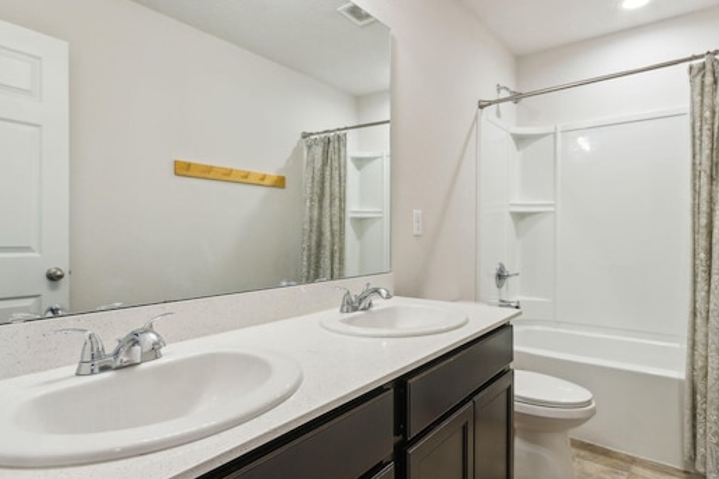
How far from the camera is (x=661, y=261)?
2590 millimetres

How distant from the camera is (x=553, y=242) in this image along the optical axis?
299cm

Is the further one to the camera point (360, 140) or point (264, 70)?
point (360, 140)

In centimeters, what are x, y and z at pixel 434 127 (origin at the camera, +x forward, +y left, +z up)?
(213, -38, 57)

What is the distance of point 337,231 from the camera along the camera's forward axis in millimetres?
1585

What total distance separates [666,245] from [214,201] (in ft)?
8.83

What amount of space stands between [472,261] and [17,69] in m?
2.21

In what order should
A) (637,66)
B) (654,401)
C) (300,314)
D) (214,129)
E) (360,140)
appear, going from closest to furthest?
(214,129) → (300,314) → (360,140) → (654,401) → (637,66)

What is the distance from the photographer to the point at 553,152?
2983 millimetres

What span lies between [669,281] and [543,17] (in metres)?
1.79

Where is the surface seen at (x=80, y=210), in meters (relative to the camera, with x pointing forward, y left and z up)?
(0.93, 0.62, 0.06)

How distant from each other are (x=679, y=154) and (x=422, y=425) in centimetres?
253

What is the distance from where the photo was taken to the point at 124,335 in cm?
95

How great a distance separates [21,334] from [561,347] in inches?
116

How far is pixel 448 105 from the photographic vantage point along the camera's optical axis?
2247mm

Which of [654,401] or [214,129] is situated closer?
[214,129]

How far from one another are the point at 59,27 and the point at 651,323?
10.4 feet

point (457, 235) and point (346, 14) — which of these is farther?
point (457, 235)

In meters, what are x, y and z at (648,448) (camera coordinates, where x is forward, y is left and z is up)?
(2.08, -1.44, -1.04)

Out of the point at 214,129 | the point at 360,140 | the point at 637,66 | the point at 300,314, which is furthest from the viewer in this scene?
the point at 637,66

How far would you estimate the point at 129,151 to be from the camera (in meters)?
1.01

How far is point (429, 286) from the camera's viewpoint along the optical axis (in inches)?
82.3

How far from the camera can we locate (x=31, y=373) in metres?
0.83
